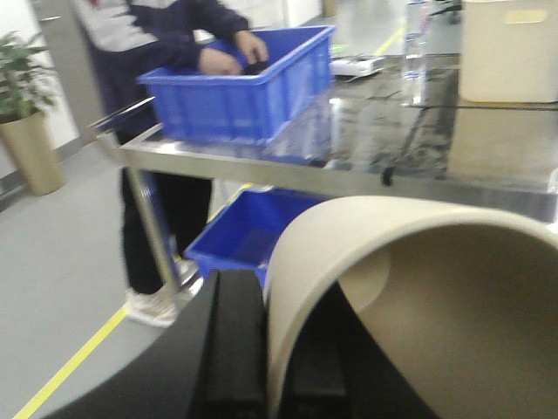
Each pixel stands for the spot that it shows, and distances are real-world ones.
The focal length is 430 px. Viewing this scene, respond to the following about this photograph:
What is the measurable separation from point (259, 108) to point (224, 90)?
8.6 cm

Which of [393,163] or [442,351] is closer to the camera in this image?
[442,351]

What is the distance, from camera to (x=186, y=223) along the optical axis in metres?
1.61

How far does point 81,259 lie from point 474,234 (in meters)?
2.37

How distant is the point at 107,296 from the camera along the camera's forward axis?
1943 millimetres

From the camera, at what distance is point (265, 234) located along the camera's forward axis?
4.820ft

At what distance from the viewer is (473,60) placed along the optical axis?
0.97 meters

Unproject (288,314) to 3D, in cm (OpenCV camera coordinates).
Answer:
(0.4, 2.5, 8.6)

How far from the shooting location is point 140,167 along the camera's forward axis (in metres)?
1.06

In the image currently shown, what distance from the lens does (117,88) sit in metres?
1.22

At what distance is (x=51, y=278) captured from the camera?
212.6 centimetres

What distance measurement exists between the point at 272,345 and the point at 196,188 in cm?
152.5

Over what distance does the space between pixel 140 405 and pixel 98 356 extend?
1.80m

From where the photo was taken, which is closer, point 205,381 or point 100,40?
point 205,381

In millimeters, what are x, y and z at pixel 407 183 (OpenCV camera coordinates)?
(237, -11, 745)

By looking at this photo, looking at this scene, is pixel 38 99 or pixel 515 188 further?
pixel 38 99

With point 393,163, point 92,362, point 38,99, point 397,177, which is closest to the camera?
point 397,177

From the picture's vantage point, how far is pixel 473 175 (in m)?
0.73

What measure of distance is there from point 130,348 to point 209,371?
1.75 m

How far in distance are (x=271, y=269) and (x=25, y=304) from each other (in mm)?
2214

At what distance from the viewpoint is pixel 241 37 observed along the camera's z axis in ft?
3.99

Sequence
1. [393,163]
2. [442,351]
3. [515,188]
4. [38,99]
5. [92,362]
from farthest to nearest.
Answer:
1. [38,99]
2. [92,362]
3. [393,163]
4. [515,188]
5. [442,351]

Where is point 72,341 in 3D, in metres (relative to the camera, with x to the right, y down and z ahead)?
(-0.787, 0.605, 1.729)
